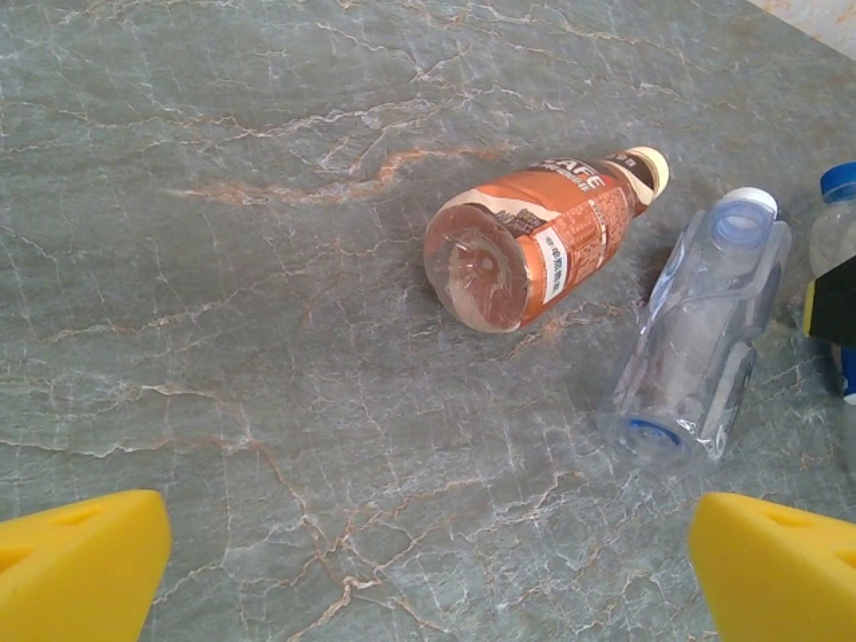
What's the offset between my fingertips and the white cap @ (753,194), per axis of my own frame? -> 18.9 centimetres right / 0.7 centimetres up / 23.9 centimetres forward
To center the orange bottle on the gripper's axis, what sideways and vertical motion is required? -> 3.0 centimetres right / 1.4 centimetres up
How much does the wrist need to advance for the fingertips to be even with the orange bottle? -> 11.5 centimetres
